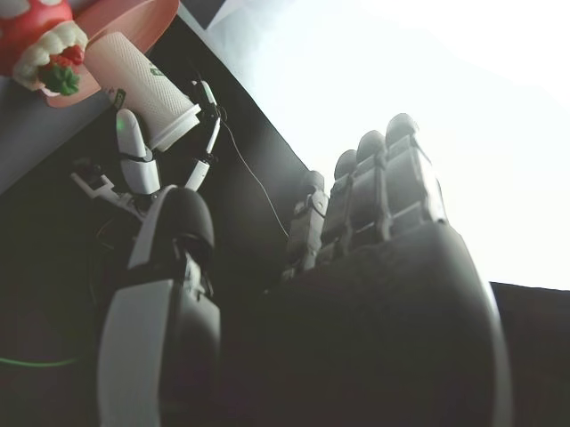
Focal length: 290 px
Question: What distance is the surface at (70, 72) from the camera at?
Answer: around 19.3 centimetres

